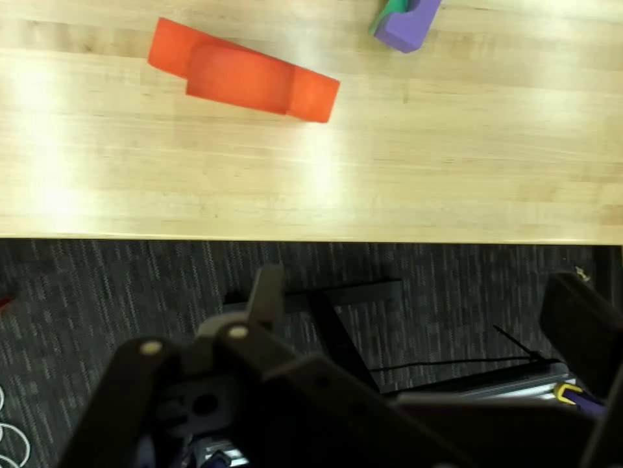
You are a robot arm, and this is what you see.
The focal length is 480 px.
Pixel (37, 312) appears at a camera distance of 1586 millimetres.
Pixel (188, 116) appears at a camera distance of 494 millimetres.
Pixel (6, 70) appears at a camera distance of 460 millimetres.
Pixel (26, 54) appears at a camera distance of 460 millimetres.
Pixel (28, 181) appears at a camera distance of 485 millimetres.
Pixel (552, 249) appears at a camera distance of 1818 millimetres.
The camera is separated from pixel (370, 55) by 505 millimetres.
